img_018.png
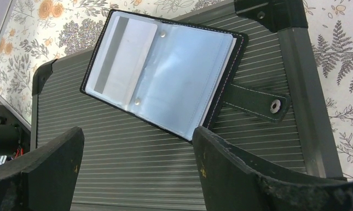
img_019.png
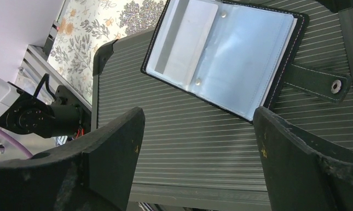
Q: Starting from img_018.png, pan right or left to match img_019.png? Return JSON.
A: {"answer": "left"}
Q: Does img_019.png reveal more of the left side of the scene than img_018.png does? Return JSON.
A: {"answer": "yes"}
